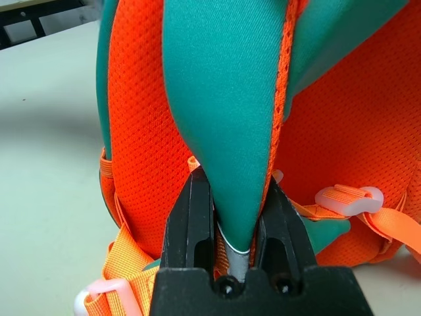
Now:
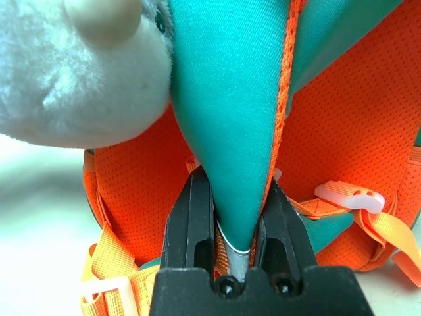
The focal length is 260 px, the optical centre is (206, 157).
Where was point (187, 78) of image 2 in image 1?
moved
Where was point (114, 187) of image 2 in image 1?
[129, 188]
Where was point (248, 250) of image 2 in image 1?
moved
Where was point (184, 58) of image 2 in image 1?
moved
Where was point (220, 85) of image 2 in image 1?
moved
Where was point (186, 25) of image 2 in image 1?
moved
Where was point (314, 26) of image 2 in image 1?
moved
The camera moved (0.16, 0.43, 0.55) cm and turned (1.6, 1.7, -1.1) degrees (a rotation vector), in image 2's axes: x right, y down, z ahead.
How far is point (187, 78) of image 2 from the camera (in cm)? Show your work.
Same point in image 1: it moved, so can't triangulate
Estimated depth ≈ 7.9 cm
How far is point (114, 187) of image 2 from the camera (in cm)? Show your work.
Same point in image 1: (129, 188)
Lens distortion: small
Corrected for the turn = (129, 188) rotated by (-1.6, -1.7, 1.1) degrees = (120, 194)
Disparity in y = 194 − 187 = 7 px, too small to triangulate
Estimated depth ≈ 14.4 cm
